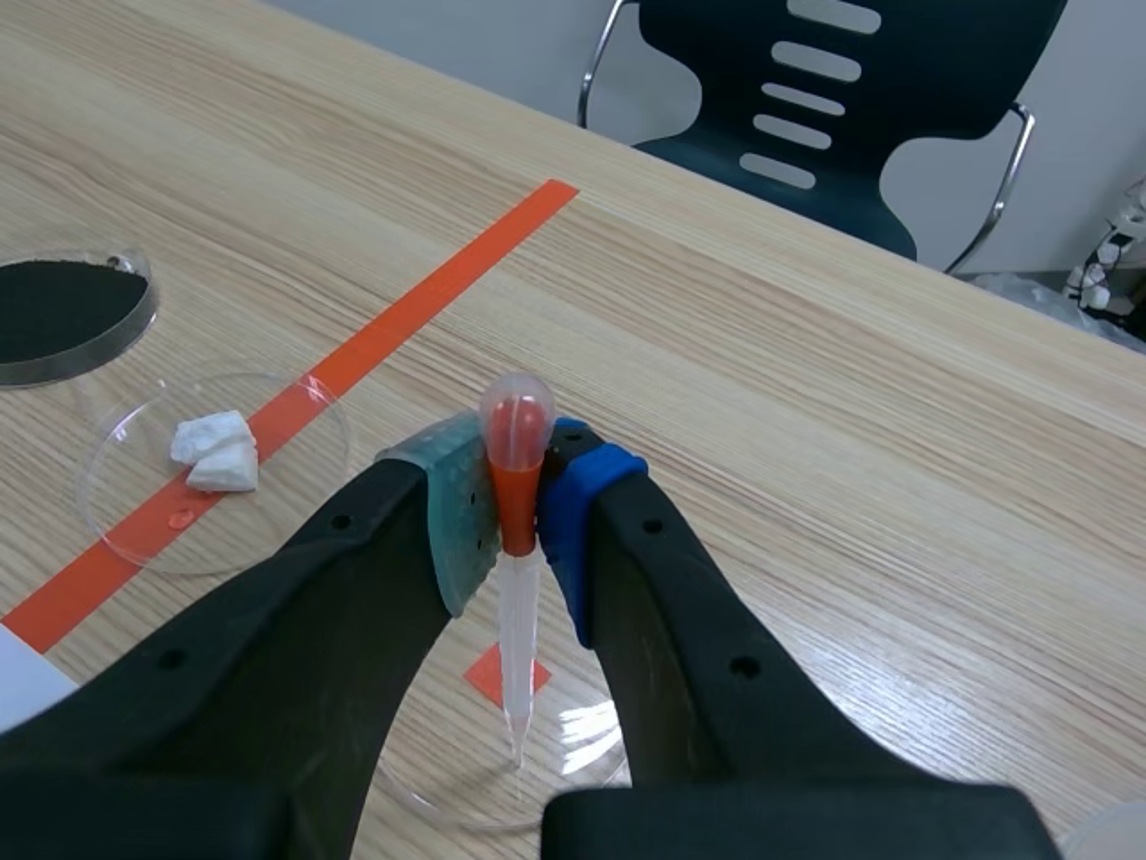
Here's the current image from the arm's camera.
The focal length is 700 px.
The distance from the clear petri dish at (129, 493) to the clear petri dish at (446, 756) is one hundred forty-eight millimetres.
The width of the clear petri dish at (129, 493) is ninety-three millimetres.
